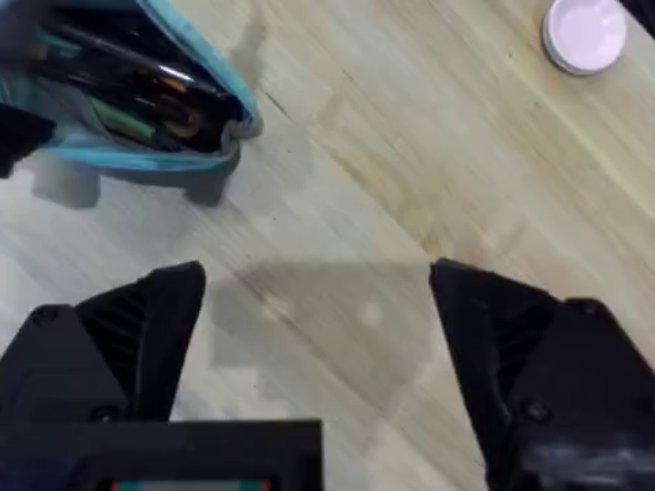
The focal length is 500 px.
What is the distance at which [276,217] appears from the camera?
17.29 inches

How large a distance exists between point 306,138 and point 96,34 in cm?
18.4

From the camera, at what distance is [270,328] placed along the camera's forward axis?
437 millimetres

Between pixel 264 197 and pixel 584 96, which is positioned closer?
pixel 264 197

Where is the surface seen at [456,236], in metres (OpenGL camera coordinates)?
(0.119, 0.008, -0.464)

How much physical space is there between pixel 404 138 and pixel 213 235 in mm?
193

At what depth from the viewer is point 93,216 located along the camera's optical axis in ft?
1.364

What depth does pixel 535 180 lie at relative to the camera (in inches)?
18.75

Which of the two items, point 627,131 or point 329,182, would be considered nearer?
point 329,182

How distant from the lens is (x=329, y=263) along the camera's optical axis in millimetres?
446

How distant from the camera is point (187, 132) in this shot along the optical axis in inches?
15.64

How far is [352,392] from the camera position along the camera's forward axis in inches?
17.62

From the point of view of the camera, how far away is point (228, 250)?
1.419ft

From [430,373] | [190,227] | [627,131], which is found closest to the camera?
[190,227]

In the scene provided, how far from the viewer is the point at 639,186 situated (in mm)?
493

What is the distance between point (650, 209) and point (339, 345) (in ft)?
1.090

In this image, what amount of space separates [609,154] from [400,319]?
26.0 centimetres

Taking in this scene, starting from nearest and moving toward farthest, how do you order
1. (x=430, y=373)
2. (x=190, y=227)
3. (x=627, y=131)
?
(x=190, y=227), (x=430, y=373), (x=627, y=131)

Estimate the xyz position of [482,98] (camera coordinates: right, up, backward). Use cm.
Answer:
(14.5, 13.8, -47.0)

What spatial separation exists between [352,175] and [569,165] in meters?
0.211

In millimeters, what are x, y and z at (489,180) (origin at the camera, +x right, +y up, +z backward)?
(151, 61, -469)

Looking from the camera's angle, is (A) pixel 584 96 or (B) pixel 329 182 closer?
(B) pixel 329 182

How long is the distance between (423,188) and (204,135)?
201 mm
